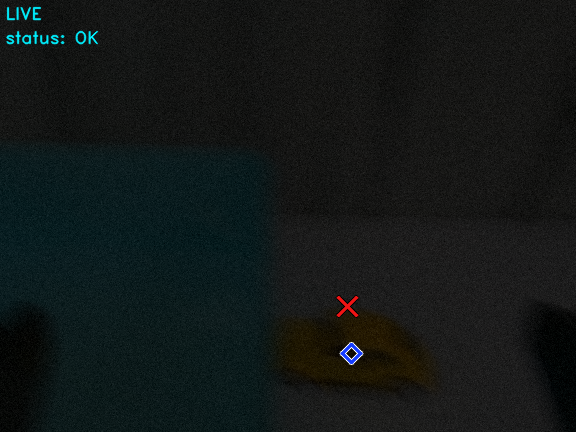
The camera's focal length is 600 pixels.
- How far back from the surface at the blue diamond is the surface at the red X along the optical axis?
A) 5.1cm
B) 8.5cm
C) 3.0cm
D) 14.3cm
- B
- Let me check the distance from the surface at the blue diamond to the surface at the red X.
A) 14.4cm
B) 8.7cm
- B
